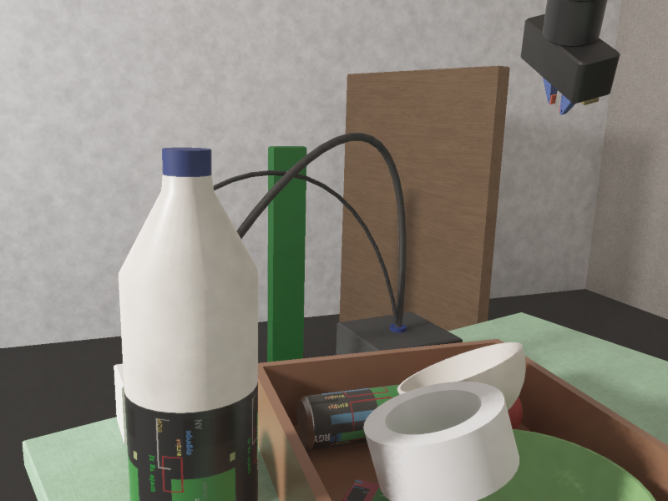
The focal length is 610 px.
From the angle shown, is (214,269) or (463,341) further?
(463,341)

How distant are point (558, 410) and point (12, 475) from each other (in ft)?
5.997

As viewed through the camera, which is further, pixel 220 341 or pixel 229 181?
pixel 229 181

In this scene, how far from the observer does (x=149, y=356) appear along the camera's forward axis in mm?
365

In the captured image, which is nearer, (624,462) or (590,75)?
(624,462)

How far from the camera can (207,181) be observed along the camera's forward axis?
376mm

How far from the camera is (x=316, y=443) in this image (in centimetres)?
59.4

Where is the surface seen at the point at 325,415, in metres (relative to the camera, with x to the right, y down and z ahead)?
(-0.009, 0.161, 0.595)

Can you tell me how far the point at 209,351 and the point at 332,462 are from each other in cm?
28.0

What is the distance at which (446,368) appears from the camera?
636 mm

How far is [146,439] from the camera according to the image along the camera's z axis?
0.379m

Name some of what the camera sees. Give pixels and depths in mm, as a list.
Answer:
- bottle [189,345]: 361 mm

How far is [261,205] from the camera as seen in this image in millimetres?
631

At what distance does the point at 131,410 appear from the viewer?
384 mm

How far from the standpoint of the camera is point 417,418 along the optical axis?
1.667 ft

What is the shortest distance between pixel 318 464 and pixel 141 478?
0.771 feet

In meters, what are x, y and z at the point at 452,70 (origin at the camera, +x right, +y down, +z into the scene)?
(0.431, -0.652, 2.202)

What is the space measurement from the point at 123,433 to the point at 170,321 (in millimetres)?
322
